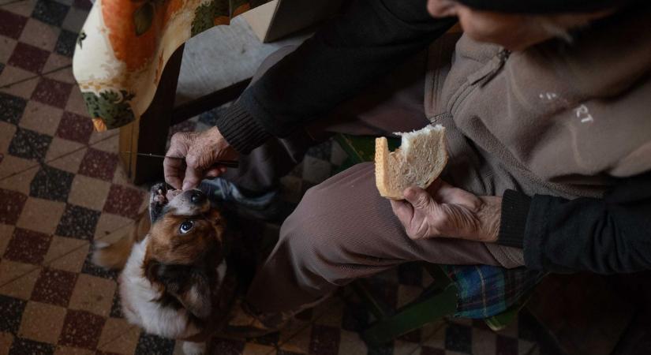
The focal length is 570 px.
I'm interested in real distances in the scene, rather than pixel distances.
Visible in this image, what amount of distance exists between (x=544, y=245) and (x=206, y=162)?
0.70 meters

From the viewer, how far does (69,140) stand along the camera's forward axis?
5.69 ft

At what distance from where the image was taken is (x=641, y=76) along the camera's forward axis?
88 cm

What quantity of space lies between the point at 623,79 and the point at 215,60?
3.85ft

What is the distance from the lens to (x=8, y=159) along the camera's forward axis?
66.0 inches

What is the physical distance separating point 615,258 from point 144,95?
33.0 inches

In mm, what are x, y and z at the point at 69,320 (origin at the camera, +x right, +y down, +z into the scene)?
(-708, 397, 1587)

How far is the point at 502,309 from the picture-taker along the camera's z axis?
1.20m

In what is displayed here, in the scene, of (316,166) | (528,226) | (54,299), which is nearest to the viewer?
(528,226)

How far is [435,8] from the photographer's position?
781mm

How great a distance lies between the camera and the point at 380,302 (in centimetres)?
173

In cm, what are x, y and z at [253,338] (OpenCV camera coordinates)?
(-21, 48, 170)

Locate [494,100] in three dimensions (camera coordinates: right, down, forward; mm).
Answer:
(298, -136, 1013)

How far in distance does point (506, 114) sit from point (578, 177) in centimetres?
17

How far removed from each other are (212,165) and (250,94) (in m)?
0.21

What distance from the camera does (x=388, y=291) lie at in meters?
1.85

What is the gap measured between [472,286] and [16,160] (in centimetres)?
134

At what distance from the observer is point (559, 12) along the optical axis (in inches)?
27.0

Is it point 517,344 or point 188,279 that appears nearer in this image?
point 188,279

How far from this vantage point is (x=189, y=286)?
1306 mm

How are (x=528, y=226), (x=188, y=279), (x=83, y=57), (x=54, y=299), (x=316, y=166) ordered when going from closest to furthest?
(x=83, y=57), (x=528, y=226), (x=188, y=279), (x=54, y=299), (x=316, y=166)

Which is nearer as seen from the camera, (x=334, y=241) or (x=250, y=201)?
(x=334, y=241)

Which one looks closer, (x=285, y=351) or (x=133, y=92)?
(x=133, y=92)
